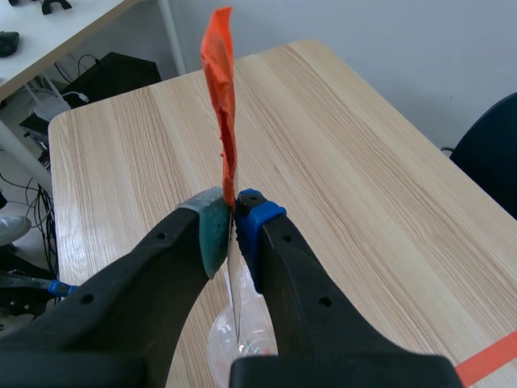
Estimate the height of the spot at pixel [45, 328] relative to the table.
34.1 centimetres.

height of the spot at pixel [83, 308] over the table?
33.8 centimetres.

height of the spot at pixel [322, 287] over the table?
33.0 centimetres.

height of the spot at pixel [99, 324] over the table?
33.8 centimetres.

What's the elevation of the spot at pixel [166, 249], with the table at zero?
32.5 centimetres.

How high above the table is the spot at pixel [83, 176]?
0.0 centimetres.

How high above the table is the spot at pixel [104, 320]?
33.8 centimetres.

